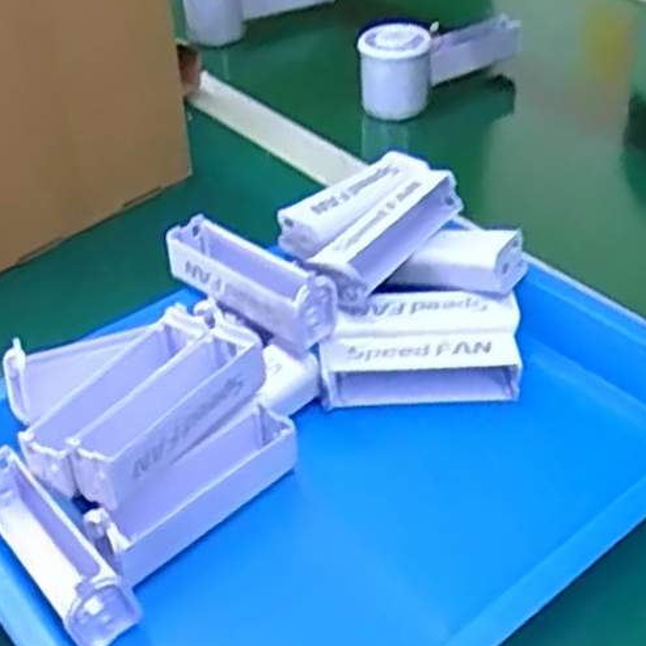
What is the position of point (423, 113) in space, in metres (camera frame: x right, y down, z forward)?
(0.087, -0.180, 0.821)

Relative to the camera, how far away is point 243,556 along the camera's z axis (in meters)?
0.438

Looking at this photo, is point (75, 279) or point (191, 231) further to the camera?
point (75, 279)

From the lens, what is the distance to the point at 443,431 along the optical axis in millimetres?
486

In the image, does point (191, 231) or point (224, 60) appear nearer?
point (191, 231)

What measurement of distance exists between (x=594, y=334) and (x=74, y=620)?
29.2 centimetres

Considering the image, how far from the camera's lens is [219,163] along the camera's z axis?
0.699 meters

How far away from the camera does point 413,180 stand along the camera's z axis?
56.4 centimetres

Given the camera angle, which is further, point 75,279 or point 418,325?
point 75,279

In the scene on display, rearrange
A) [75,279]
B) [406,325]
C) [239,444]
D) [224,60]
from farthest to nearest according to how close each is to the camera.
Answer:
[224,60] → [75,279] → [406,325] → [239,444]

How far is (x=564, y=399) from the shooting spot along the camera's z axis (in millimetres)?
490

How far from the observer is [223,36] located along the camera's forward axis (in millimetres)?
943

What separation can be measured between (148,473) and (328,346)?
12.6 cm

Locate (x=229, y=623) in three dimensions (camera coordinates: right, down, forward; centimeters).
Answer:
(-4.1, 13.3, 42.4)

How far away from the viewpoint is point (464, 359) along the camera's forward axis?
49.0 centimetres

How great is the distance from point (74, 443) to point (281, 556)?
4.44 inches

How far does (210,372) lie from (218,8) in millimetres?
606

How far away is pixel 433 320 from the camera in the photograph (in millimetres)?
515

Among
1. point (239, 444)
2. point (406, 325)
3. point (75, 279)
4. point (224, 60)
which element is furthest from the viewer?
point (224, 60)

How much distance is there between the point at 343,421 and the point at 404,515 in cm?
5.7

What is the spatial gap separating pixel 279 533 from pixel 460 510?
89mm

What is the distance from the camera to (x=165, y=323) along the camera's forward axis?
0.464 metres

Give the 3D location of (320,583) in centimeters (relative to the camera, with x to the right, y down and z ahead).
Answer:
(-0.1, 12.1, 44.3)
